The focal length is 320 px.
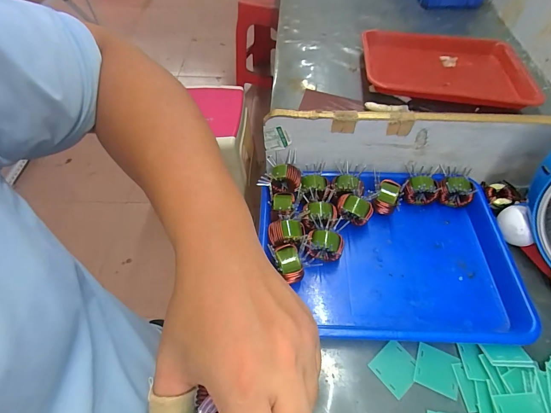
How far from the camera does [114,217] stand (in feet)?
4.815

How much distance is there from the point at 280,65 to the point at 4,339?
72.8cm

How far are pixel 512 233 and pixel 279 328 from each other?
0.404 m

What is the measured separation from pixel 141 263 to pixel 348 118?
1.337 metres

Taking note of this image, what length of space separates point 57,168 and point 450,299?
1.782 meters

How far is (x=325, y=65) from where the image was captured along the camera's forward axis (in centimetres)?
74.0

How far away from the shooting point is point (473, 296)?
406 millimetres

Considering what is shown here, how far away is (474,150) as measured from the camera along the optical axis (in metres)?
0.461

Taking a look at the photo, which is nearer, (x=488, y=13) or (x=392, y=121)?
(x=392, y=121)

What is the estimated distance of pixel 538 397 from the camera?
1.081ft

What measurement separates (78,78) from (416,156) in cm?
43.6

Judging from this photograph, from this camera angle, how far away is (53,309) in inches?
7.46

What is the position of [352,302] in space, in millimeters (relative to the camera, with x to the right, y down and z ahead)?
(99, 123, 404)

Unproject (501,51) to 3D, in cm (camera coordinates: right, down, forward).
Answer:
(51.9, -35.5, 72.4)

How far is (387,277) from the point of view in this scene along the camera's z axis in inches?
16.62

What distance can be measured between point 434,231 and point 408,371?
0.663 ft

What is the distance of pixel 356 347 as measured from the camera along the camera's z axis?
37.6 centimetres

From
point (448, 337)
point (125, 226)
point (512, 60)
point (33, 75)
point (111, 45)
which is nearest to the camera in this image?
point (33, 75)

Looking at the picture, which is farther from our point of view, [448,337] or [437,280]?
[437,280]

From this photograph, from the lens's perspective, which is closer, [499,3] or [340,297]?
[340,297]

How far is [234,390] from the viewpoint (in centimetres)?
15.5

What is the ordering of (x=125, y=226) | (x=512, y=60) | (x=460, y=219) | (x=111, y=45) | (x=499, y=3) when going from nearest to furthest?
(x=111, y=45) → (x=460, y=219) → (x=512, y=60) → (x=499, y=3) → (x=125, y=226)

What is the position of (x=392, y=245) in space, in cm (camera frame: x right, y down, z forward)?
(16.8, 5.7, 45.2)
